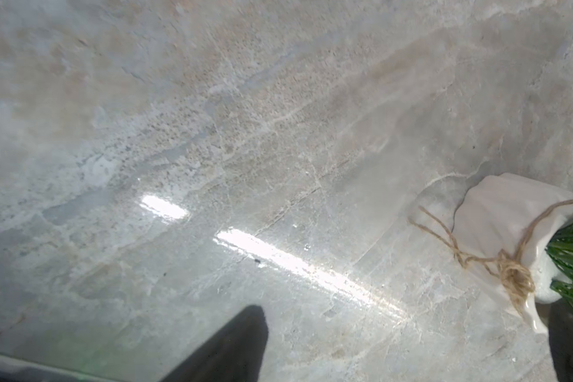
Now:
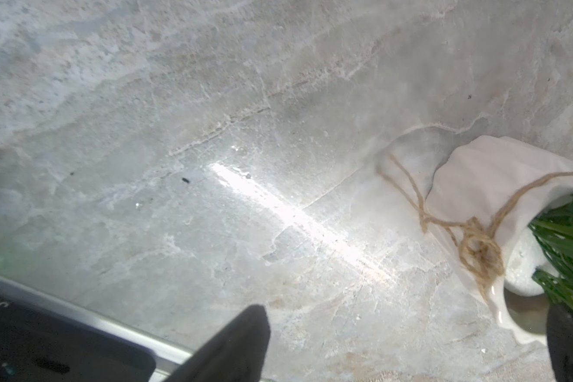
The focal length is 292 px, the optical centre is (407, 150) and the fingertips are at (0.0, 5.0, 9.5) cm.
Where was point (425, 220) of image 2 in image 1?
[466, 260]
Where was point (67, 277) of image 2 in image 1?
[161, 367]
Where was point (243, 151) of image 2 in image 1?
[302, 226]
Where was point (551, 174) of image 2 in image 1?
[553, 205]
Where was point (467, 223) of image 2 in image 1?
[499, 255]
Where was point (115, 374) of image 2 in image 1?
out of view
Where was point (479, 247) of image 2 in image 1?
[511, 273]
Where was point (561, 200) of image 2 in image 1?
[564, 224]
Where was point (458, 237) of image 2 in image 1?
[493, 268]
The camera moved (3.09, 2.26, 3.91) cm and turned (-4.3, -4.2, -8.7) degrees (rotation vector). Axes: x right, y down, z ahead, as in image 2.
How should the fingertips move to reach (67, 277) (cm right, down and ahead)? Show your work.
In image 1: (161, 367)
Lens distortion: small
With the camera's turn undone = (161, 367) rotated by (4.3, 4.2, 8.7) degrees = (180, 290)
Disparity in x = 180 - 67 = 113 px
Pixels from centre = 180 - 407 = -227 px
Depth = (focal length × move right - pixels from centre × move ahead) / disparity = (292 × 3.09 - (-227) × 3.91) / 113 = (902.28 - (-887.57)) / 113 = 1789.85 / 113 = 15.8 cm
Right of the camera ≈ -18.5 cm
Down from the camera ≈ 6.5 cm
From the fingertips = (right, down, depth) - fingertips = (-18.5, 6.5, 15.8) - (0.0, 5.0, 9.5) = (-18.5, 1.5, 6.3) cm
Between the fingers? no
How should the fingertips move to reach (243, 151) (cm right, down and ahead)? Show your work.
In image 1: (302, 226)
Lens distortion: small
With the camera's turn undone = (302, 226) rotated by (4.3, 4.2, 8.7) degrees = (319, 187)
Disparity in x = 319 - 243 = 76 px
Pixels from centre = 319 - 407 = -88 px
Depth = (focal length × move right - pixels from centre × move ahead) / disparity = (292 × 3.09 - (-88) × 3.91) / 76 = (902.28 - (-344.08)) / 76 = 1246.36 / 76 = 16.4 cm
Right of the camera = (x - centre x) × depth / focal length = (243 - 407) × 16.4 / 292 = -9.2 cm
Down from the camera = (y - centre y) × depth / focal length = (151 - 150) × 16.4 / 292 = 0.1 cm
From the fingertips = (right, down, depth) - fingertips = (-9.2, 0.1, 16.4) - (0.0, 5.0, 9.5) = (-9.2, -4.9, 6.9) cm
Between the fingers? no
